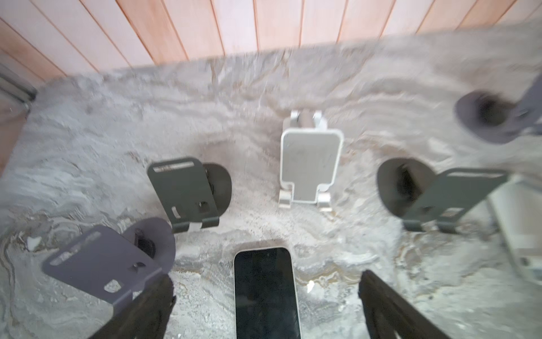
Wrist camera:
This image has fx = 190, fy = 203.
From the image, the width of the white phone stand at (307, 167) is estimated at 6.8 centimeters.
Taking its longest dimension, the white phone stand at (307, 167) measures about 12.6 centimeters.
A gripper closing on the dark grey phone stand at (187, 190) needs an opening of about 9.3 centimeters.
Looking at the marble tabletop at (88, 147) and the white phone stand at (307, 167), what sits nearer the lens is the white phone stand.
